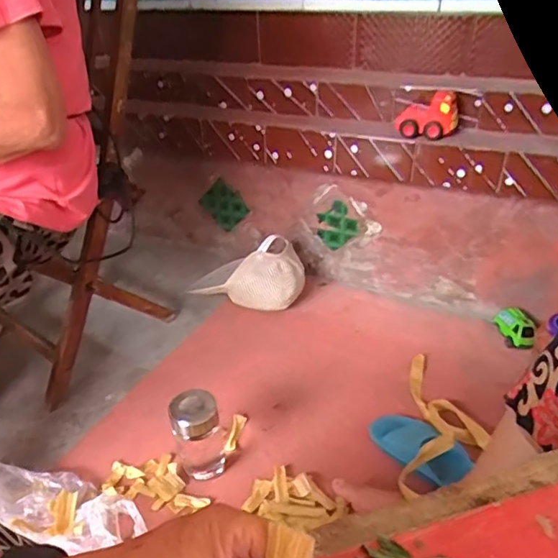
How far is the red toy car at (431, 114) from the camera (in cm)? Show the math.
Edges: (394, 120), (459, 120)
Physical span ≈ 11.3 cm
Span in pixels = 459 − 394 = 65 px
Focal length ≈ 550 px
Distance = focal length × physical span ÷ span in pixels = 550 × 11.3 ÷ 65 = 95.6 cm
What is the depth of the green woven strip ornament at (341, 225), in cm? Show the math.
Edges: (318, 212), (343, 246)
Physical span ≈ 9.4 cm
Span in pixels = √((343 − 318)² + (246 − 212)²) = 42 px
Distance = focal length × physical span ÷ span in pixels = 550 × 9.4 ÷ 42 = 123.1 cm
